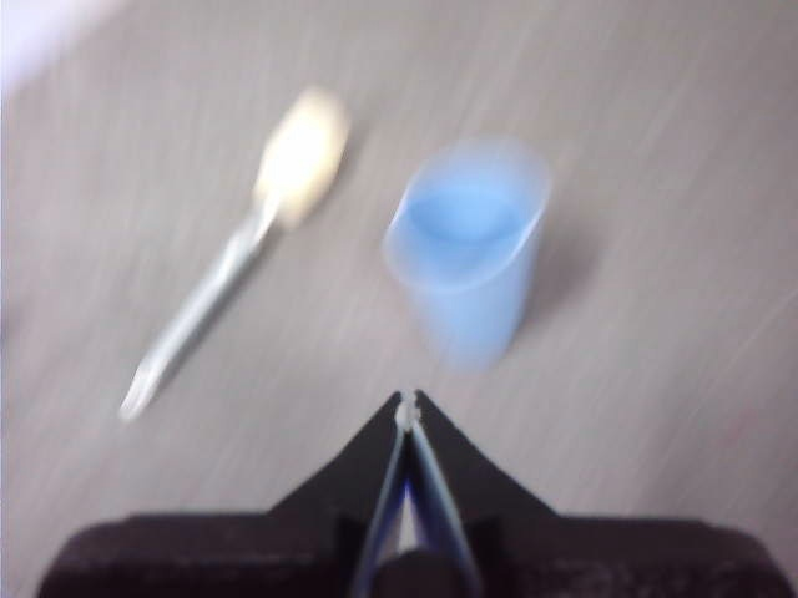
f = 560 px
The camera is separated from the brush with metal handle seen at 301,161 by 0.504m.
